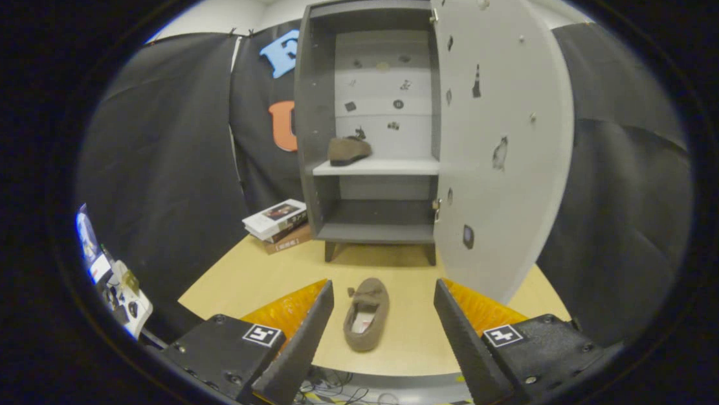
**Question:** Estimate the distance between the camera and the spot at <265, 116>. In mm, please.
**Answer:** 946 mm

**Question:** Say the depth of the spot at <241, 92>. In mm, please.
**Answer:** 898 mm

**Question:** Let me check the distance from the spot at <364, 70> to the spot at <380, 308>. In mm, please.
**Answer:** 873 mm

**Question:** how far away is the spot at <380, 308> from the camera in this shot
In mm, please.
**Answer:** 417 mm

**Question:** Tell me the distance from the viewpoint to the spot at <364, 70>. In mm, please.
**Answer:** 633 mm

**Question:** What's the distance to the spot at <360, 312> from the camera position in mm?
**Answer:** 429 mm

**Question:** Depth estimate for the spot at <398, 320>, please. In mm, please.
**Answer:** 412 mm

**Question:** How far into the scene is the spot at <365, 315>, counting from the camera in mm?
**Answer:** 417 mm

